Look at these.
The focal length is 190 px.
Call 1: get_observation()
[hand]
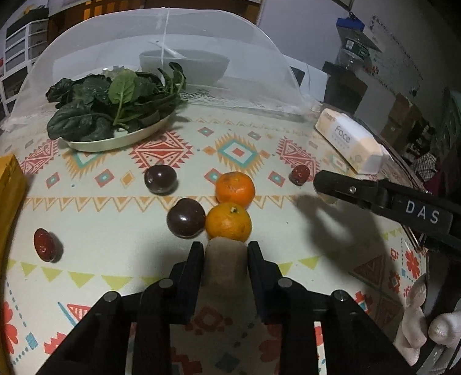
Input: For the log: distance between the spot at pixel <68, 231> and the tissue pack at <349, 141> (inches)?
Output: 15.5 in.
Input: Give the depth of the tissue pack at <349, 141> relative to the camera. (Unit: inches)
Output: 10.7 in.
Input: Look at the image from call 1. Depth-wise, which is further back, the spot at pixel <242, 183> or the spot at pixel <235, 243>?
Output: The spot at pixel <242, 183>.
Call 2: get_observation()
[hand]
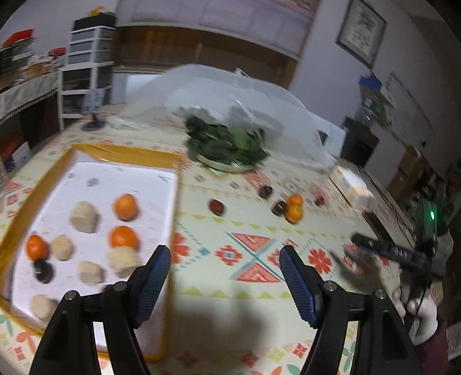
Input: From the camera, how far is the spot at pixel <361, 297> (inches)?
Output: 2.4 in.
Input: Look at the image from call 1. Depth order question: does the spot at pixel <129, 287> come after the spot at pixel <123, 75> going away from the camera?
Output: No.
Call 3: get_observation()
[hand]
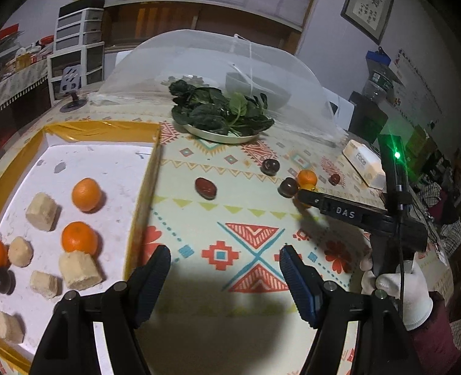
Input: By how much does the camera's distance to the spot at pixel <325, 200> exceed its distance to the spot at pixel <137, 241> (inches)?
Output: 1.4 in.
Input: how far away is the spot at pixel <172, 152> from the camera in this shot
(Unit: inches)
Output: 10.7 in.
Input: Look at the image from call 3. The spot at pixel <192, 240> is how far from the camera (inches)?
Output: 7.1 in.
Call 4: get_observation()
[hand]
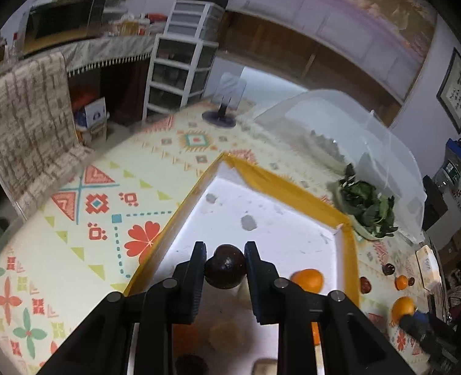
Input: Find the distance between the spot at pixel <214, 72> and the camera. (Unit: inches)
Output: 51.1 in.
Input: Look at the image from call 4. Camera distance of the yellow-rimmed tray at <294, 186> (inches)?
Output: 10.1 in.
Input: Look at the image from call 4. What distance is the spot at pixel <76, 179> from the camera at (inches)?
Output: 7.4 in.
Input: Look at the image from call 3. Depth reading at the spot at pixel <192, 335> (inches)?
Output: 4.5 in.
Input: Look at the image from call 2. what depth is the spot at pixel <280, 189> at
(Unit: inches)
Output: 16.3 in.
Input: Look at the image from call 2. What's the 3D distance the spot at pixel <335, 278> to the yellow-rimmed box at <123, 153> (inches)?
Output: 17.1 in.
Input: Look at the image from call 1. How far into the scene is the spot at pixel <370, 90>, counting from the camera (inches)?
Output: 54.4 in.
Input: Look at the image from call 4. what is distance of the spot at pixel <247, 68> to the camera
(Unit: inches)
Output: 29.9 in.
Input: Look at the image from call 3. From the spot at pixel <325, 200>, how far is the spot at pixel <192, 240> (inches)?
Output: 5.5 in.
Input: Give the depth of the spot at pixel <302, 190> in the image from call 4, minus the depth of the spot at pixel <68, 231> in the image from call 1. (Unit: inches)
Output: 5.8 in.
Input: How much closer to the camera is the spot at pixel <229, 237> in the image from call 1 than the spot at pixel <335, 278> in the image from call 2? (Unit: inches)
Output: 5.4 in.
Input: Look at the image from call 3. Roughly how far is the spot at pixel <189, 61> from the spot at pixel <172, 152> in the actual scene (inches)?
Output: 13.4 in.
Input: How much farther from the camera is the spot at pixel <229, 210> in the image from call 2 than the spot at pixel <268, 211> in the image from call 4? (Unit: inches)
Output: 2.1 in.
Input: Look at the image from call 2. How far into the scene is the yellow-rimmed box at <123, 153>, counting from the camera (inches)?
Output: 11.9 in.
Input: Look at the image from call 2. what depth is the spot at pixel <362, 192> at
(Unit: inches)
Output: 17.3 in.
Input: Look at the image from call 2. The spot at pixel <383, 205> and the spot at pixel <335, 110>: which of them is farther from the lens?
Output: The spot at pixel <335, 110>.
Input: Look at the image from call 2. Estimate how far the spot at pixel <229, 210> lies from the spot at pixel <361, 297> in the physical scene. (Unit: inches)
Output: 10.3 in.
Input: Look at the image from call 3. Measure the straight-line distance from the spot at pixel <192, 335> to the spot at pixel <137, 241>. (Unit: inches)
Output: 3.6 in.
